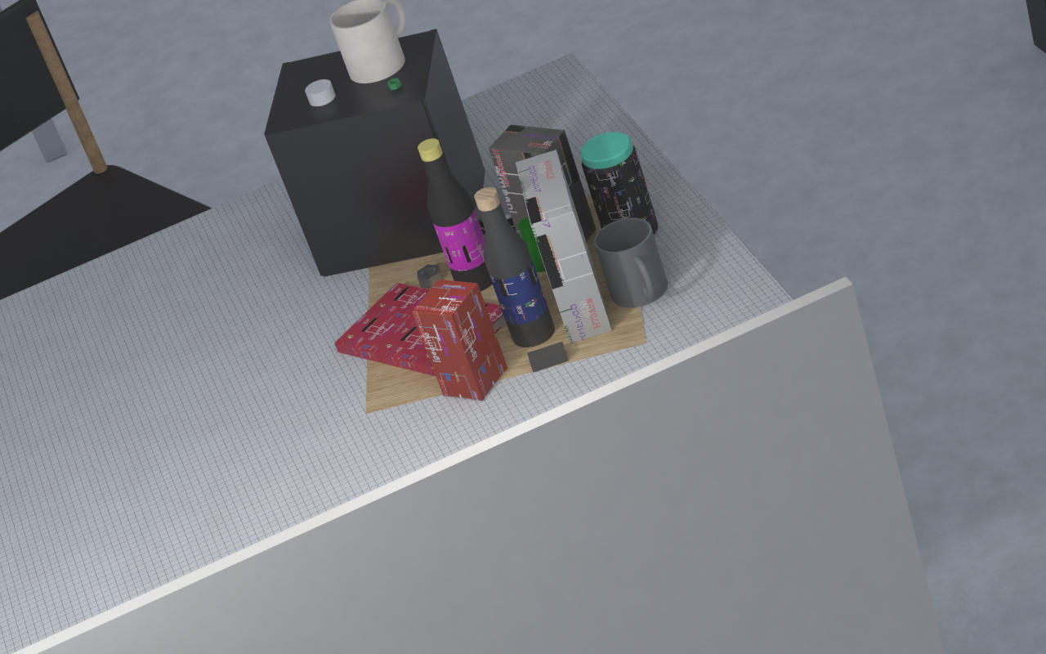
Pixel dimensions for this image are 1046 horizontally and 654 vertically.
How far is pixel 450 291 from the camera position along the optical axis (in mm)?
3201

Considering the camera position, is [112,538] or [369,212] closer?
[112,538]

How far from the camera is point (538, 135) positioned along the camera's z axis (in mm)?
3400

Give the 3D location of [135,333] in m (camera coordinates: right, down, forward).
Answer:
(-0.567, 0.010, 3.611)

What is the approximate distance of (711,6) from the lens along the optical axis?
5.71 metres

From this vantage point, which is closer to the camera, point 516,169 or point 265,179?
point 516,169

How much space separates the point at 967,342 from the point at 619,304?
1.31 m

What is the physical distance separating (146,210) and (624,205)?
1588 mm

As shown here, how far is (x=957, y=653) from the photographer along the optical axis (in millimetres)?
3834

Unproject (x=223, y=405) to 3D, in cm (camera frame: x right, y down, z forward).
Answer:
(-41.2, 10.8, 339.7)

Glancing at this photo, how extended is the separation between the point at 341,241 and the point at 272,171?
214.2cm

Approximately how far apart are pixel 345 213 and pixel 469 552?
728mm

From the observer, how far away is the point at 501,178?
3436mm

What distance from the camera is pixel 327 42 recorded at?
20.003ft

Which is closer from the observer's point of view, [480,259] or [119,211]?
[480,259]

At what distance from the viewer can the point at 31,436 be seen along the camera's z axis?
11.386 ft

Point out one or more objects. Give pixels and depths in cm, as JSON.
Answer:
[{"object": "mug", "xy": [369, 38], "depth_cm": 345.0}, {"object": "cap", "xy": [319, 92], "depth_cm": 346.4}]

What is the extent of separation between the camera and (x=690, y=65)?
5512mm
